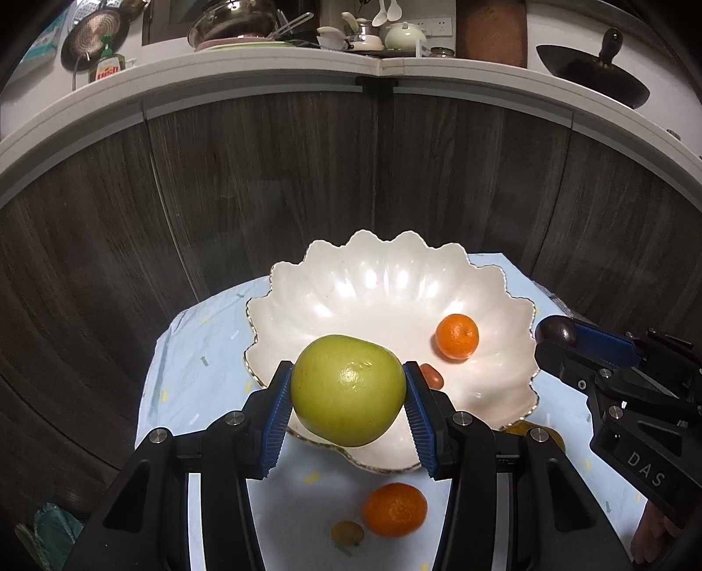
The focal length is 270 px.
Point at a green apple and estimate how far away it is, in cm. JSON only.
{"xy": [347, 383], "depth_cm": 8.8}
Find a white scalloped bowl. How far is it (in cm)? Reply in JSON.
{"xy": [388, 294], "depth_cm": 33.0}
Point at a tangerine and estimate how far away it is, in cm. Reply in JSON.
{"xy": [456, 337], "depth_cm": 24.3}
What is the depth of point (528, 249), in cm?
40.1
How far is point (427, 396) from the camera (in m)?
0.088
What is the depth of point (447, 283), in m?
0.320
